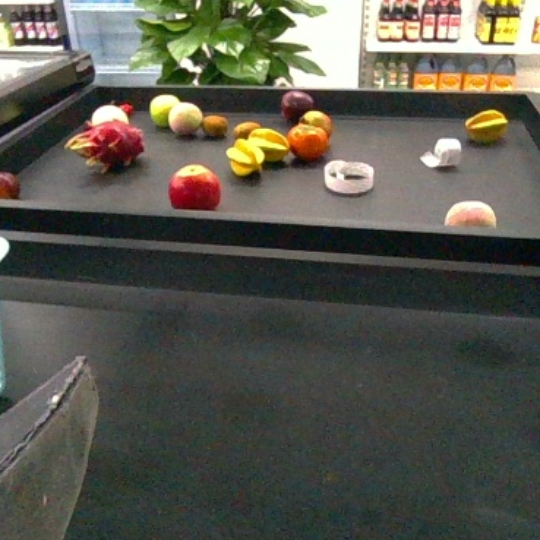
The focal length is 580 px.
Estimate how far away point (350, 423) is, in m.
0.646
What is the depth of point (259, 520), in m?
0.550
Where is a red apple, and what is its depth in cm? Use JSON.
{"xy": [193, 183], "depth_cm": 105.7}
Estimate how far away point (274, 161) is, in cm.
128.4
